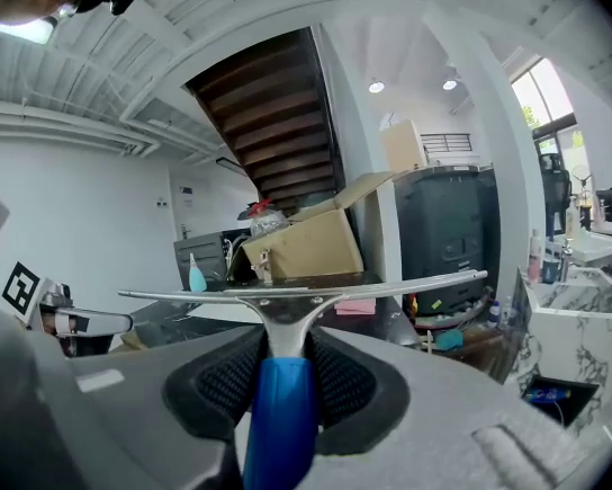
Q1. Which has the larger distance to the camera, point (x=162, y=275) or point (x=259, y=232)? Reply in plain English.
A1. That's point (x=162, y=275).

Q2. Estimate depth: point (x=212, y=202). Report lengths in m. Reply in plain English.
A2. 3.01 m, roughly.

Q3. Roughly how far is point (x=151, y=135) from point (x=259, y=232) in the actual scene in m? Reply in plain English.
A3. ~2.11 m

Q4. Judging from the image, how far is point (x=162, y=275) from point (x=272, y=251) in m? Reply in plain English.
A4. Around 2.17 m, point to point.

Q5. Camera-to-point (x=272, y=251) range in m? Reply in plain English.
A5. 0.81 m from the camera.

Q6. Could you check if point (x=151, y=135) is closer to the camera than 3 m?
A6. yes

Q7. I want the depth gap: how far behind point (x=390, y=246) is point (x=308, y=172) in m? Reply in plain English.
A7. by 1.43 m

